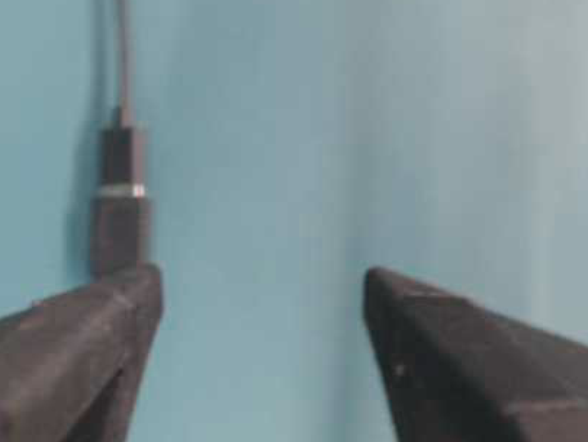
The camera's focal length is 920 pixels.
Relative to the camera, the USB at pixel x=124, y=153 sits at a depth of 29 centimeters.
The distance between the lens and the point at x=192, y=224 is 29 centimeters.
The point at x=185, y=61 is more remote from the camera than the point at x=582, y=380 by 21 centimeters.
Subtracting the depth of the point at x=465, y=371 from that of the point at x=272, y=406 gives 19 centimeters.
From the viewpoint of this photo, the point at x=340, y=103 is 31 centimeters away.
The distance from the camera to the point at x=112, y=157 is 29 centimeters.
